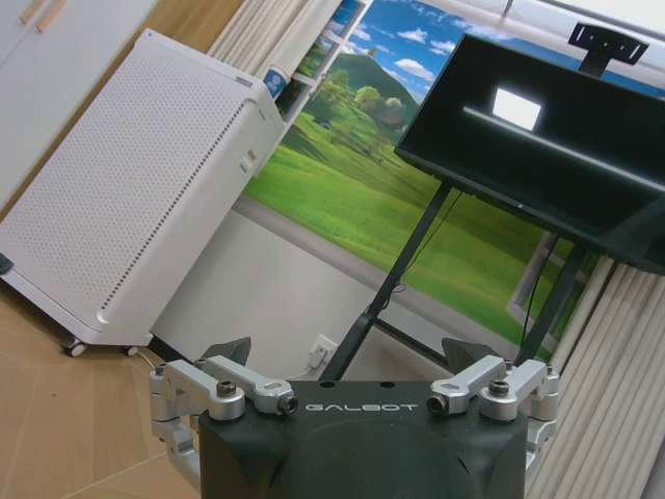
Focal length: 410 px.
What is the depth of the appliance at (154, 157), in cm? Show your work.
True size ≈ 99.0 cm
Edge pixels: (52, 317), (217, 61)
Size in pixels = √((217 − 52)² + (317 − 61)²) = 305 px
Distance from the camera = focal length × true size / size in pixels = 410 × 99.0 / 305 = 133.1 cm
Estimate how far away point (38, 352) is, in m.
1.13
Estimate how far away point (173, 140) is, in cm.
134.3
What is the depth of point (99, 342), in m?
1.26
